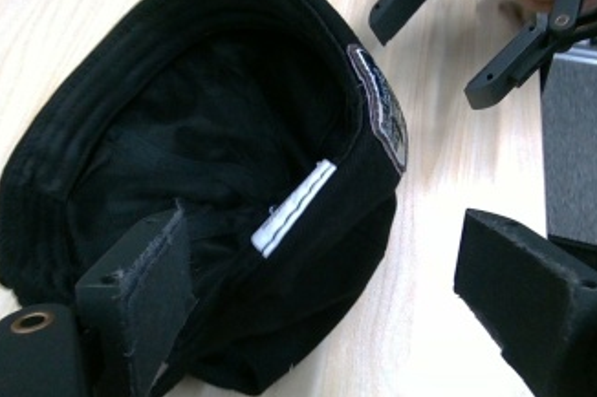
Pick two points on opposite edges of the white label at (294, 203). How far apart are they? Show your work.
Physical span ≈ 3.4 cm
Edges: (256, 250), (330, 162)
Apparent span = √((330 − 256)² + (250 − 162)²) = 115 px
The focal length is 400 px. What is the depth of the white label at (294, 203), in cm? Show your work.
Depth = focal length × physical span / apparent span = 400 × 3.4 / 115 = 11.8 cm
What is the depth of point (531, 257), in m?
0.075
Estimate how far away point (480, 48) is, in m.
0.277
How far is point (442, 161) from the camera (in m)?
0.238
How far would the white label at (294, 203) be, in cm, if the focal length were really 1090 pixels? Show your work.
Depth = focal length × physical span / apparent span = 1090 × 3.4 / 115 = 32.2 cm
